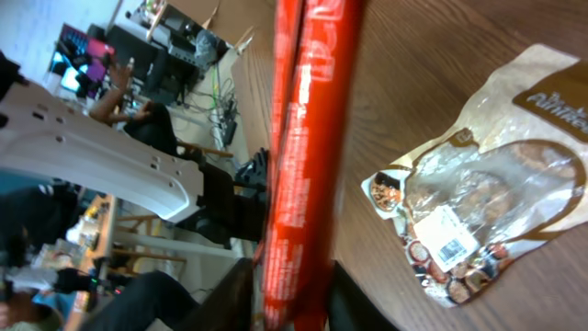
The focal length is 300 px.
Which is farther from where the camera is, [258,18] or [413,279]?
[258,18]

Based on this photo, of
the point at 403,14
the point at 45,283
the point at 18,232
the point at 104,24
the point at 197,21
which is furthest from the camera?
the point at 104,24

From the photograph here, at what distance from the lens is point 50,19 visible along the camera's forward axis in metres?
3.751

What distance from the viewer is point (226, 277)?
78 millimetres

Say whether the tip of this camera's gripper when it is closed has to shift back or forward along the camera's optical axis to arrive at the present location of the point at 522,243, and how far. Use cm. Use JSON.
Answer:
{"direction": "forward", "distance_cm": 14.2}

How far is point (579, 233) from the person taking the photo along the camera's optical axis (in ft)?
0.737

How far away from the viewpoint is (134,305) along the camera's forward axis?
117.3cm

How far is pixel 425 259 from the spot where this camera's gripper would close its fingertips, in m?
0.234

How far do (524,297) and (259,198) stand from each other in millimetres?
378

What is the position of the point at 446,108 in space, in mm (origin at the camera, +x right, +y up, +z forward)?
(177, 63, 338)

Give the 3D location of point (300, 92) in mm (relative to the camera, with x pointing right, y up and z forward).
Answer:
(2, 13, 56)

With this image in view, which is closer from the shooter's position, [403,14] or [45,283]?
[403,14]

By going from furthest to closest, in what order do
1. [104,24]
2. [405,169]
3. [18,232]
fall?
[104,24]
[18,232]
[405,169]

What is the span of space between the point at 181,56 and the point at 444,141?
5.137m

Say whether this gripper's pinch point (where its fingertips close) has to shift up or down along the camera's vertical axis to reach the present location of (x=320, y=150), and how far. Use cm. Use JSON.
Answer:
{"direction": "up", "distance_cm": 3.8}

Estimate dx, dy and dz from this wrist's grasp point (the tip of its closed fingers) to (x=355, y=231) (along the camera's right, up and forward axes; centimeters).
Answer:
(8.1, -5.0, 28.5)

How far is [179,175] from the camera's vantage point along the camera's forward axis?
343 millimetres

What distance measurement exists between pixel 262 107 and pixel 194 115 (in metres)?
3.558

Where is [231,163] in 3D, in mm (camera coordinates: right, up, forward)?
(-579, 10, 2860)

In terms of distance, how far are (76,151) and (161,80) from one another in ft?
16.443

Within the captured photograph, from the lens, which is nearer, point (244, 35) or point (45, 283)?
point (244, 35)

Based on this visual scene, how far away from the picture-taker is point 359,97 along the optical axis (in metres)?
0.451

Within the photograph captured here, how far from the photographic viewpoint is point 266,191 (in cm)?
52.1

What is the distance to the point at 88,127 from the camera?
278mm

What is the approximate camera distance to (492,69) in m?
0.314

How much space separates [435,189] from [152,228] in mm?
3508

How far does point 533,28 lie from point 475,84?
0.070 meters
